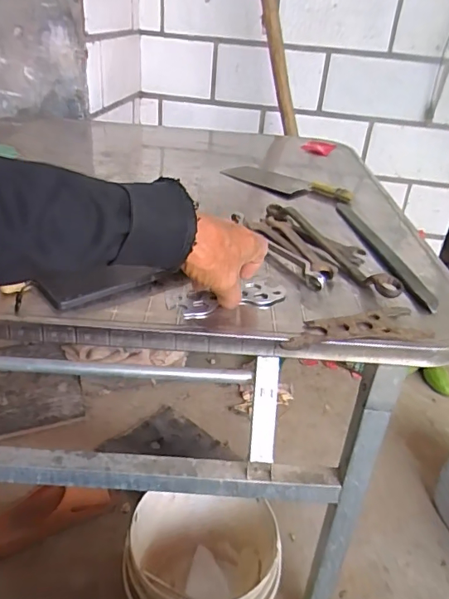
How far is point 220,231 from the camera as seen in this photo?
1.357 feet

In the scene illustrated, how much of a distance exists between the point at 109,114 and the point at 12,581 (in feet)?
3.404

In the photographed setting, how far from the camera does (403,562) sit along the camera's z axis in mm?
831

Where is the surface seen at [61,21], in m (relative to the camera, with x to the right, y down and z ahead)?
(-0.364, -0.621, 1.074)

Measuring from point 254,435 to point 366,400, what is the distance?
14.0cm

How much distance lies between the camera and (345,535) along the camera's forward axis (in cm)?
61.2

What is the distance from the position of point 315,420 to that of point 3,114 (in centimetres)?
103.1

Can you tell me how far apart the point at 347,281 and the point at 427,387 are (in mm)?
803

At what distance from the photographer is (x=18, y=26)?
1.054m

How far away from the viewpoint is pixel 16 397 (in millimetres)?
1106

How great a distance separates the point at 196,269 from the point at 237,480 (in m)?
0.291

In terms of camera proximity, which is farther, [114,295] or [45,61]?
[45,61]

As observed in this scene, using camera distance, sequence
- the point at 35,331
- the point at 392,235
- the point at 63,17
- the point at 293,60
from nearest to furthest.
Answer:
the point at 35,331 < the point at 392,235 < the point at 63,17 < the point at 293,60

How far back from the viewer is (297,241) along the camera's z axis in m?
0.607

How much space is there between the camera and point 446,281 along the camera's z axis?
55.4 cm

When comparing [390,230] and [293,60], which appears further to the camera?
[293,60]

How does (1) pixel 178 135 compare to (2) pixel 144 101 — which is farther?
(2) pixel 144 101

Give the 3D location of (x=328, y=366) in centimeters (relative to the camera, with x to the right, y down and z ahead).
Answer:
(28.0, 18.0, 129.6)

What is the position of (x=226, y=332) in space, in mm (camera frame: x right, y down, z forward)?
(2, 30, 448)

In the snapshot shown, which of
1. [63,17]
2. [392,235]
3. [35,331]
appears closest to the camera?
[35,331]

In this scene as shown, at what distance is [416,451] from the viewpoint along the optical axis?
40.79 inches

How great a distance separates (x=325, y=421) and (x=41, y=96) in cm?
101.3

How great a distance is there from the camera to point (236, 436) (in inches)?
41.31
